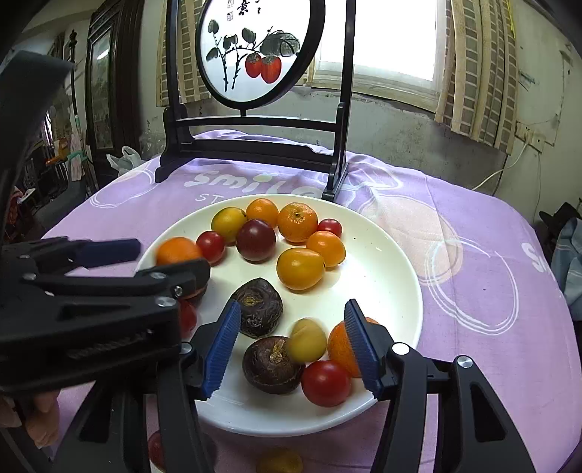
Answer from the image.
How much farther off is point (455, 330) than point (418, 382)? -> 4.2 in
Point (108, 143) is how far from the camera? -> 43.0 in
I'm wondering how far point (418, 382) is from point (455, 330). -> 6.4 in
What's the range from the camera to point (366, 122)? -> 32.4 in
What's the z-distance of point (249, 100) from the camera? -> 12.6 in
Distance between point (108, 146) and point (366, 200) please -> 64.9 in
